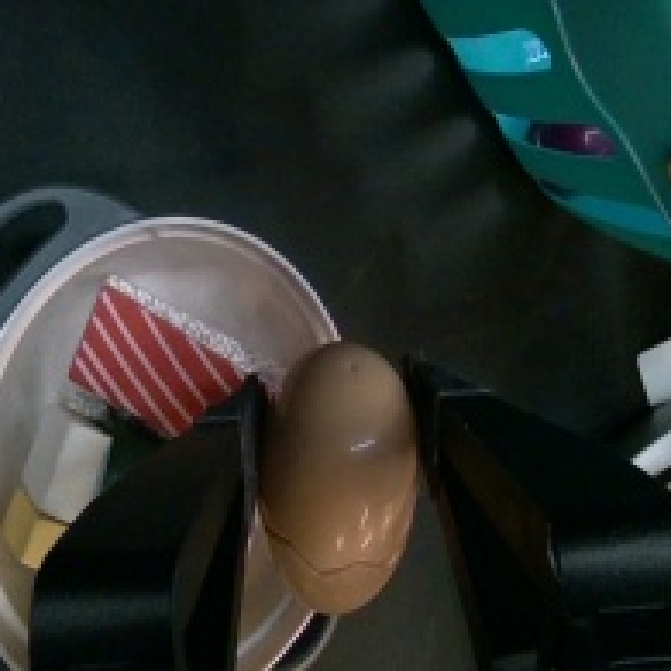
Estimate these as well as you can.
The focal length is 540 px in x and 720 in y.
[INFO] depth offset the spot at (x=366, y=277) relative to the spot at (x=211, y=280): 6.2 cm
[INFO] depth at the spot at (x=190, y=187): 20.8 cm
[INFO] closest between the spot at (x=466, y=294) and the spot at (x=270, y=290): the spot at (x=270, y=290)
[INFO] the spot at (x=363, y=36) depth estimate: 22.9 cm
[INFO] the spot at (x=431, y=87) depth estimate: 24.7 cm
[INFO] the spot at (x=466, y=294) to the spot at (x=211, y=280) straight line: 13.6 cm
[INFO] estimated 3D distance, the spot at (x=363, y=36) to the spot at (x=270, y=290): 10.3 cm
[INFO] line length the spot at (x=431, y=87) to the spot at (x=190, y=187): 11.6 cm
